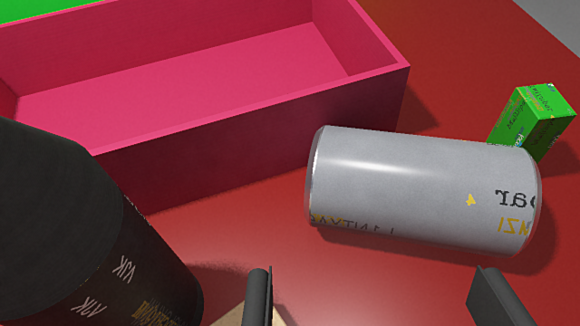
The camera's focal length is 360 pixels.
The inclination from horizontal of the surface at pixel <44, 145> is 65 deg.
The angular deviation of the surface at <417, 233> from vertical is 8 deg.
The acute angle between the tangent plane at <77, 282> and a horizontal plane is 90 deg.
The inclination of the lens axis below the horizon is 53 deg.
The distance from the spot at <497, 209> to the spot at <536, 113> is 66 mm.
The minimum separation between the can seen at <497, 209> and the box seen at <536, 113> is 6 mm.
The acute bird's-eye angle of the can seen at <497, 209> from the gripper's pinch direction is 12 deg.
